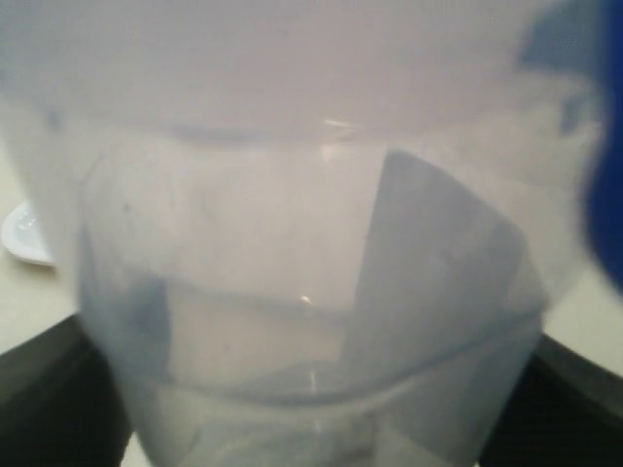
Not the pixel distance, the real one: how far is the point at column 524, row 251 from the point at column 49, row 197? Roughly is fine.

25 centimetres

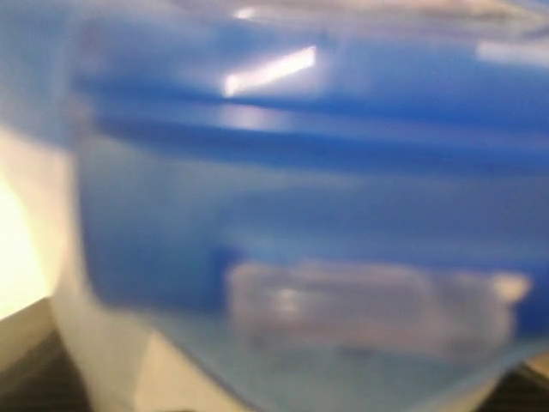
Not the pixel distance, the real one: how far is the point at column 167, row 54 from the point at column 264, row 140? Roughly is fine.

8 centimetres

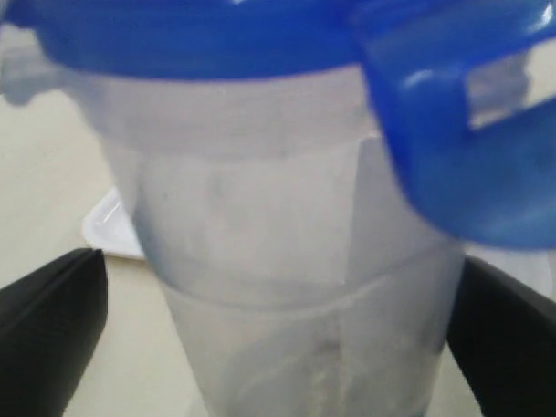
Not the pixel distance, the real one: how far is the point at column 57, row 214 from the point at column 129, row 380? Roughly is fine.

14 centimetres

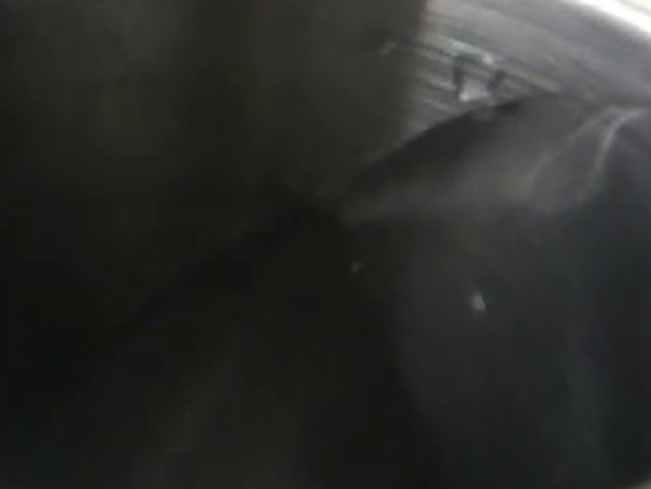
Not the pixel distance, the real one: how far is the point at column 266, row 275 from the point at column 572, row 221? Roughly is fine.

5 centimetres

